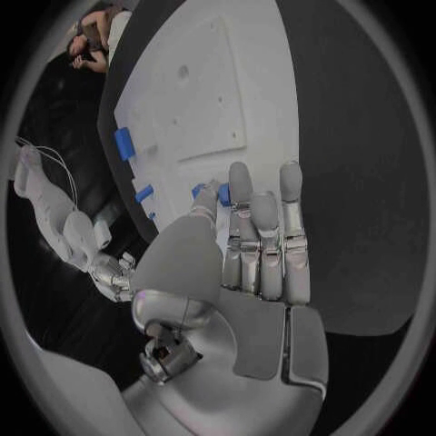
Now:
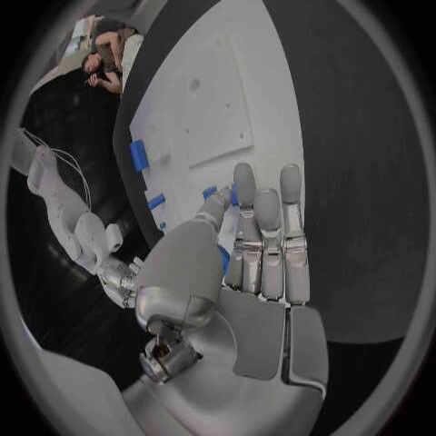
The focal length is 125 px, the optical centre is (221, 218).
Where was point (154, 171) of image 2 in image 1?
[141, 161]
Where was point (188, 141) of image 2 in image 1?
[177, 133]
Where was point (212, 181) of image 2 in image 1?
[203, 176]
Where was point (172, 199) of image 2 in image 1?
[161, 191]
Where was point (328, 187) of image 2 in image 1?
[321, 195]
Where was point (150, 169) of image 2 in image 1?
[137, 158]
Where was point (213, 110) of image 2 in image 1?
[205, 103]
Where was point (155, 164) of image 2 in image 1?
[142, 154]
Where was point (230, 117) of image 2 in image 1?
[223, 113]
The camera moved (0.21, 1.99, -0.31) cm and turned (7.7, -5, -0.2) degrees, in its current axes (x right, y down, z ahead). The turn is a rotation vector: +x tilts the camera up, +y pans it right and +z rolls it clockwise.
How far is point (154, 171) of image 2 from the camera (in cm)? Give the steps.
Same point in image 1: (141, 161)
Lens distortion: too large to triangulate
Estimated depth ≈ 26.2 cm
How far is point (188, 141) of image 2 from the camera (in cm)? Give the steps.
Same point in image 1: (177, 133)
Lens distortion: too large to triangulate
Estimated depth ≈ 16.6 cm
